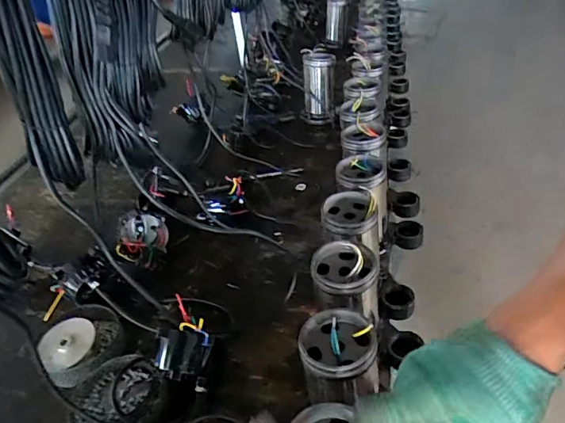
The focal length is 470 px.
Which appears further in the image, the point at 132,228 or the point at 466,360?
the point at 132,228

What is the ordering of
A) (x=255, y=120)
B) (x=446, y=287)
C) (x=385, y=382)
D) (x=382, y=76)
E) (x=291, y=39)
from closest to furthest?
1. (x=385, y=382)
2. (x=382, y=76)
3. (x=255, y=120)
4. (x=291, y=39)
5. (x=446, y=287)

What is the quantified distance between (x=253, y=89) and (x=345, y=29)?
53.6cm

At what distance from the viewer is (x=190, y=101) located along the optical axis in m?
1.332

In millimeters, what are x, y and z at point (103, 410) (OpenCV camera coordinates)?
(-258, 288, 697)

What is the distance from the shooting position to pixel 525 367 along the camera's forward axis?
0.296m

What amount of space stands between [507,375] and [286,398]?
463 mm

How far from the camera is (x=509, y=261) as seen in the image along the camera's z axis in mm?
2041

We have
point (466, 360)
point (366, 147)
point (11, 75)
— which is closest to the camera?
point (466, 360)

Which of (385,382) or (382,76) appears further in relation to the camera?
(382,76)

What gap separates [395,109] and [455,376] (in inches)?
42.68

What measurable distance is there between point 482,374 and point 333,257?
37.9cm

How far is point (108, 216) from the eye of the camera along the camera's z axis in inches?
43.73

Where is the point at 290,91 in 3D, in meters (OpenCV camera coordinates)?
(0.025, -0.350, 1.371)

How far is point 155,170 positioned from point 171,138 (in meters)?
0.452

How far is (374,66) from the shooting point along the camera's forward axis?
1181 millimetres

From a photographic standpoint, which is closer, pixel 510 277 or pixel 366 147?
pixel 366 147

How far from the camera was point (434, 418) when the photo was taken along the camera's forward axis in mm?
291

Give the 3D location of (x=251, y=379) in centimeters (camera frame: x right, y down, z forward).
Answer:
(-4.7, 26.1, 73.5)

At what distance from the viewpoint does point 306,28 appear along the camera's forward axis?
1.882 meters

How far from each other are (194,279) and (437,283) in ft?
4.774

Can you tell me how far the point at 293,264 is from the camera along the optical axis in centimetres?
90.4

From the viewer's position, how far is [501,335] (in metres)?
0.319
